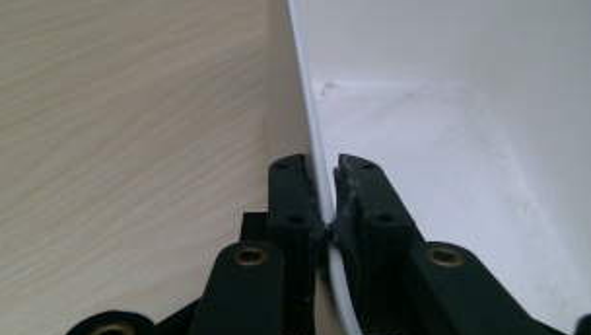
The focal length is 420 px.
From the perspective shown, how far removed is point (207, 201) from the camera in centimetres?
24.7

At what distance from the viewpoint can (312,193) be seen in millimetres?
94

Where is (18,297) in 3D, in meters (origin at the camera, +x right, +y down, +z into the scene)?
(-0.138, 0.064, 0.204)

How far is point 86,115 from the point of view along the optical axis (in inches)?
11.05

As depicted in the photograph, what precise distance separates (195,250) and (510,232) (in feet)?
0.604

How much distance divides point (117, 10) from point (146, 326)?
0.361m

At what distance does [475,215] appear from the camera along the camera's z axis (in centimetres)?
25.8

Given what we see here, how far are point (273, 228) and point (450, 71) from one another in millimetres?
278

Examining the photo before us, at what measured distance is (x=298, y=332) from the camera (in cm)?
8.2

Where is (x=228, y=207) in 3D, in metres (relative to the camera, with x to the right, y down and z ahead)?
(-0.039, 0.023, 0.246)

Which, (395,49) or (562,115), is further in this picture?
(395,49)

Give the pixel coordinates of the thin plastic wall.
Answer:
(302,121)

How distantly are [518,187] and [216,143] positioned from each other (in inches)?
7.75

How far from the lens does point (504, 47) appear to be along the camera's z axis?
29.4 centimetres

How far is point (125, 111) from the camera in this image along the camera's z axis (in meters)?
0.286

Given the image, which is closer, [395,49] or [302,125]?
[302,125]

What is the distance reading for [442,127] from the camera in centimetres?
29.9

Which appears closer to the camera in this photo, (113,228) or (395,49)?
(113,228)
